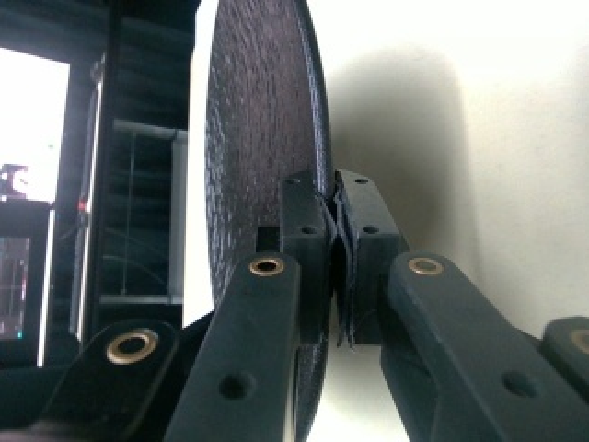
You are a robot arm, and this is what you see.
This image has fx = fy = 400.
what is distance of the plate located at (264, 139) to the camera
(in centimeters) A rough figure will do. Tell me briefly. Somewhere near 18 centimeters.
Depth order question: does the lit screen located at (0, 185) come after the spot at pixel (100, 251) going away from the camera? Yep
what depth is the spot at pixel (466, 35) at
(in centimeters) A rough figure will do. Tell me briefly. 17 centimeters, roughly.
